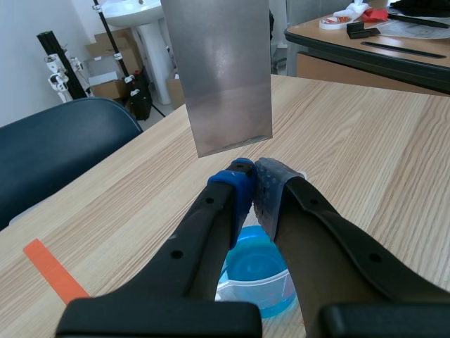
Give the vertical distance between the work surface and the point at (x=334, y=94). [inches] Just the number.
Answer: 0.0
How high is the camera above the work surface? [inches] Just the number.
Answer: 9.8
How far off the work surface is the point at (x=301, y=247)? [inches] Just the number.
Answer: 6.5
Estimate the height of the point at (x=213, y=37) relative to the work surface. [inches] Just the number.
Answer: 8.7
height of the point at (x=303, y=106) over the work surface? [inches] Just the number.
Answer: 0.0
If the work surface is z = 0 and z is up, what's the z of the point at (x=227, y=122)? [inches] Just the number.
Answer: 7.3
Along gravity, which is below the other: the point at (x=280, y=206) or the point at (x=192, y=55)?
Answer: point at (x=280, y=206)
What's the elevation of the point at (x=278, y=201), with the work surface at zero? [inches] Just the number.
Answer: 6.6
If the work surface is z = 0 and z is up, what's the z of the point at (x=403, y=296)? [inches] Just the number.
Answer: 7.4
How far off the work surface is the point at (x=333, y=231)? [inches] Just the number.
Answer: 7.2
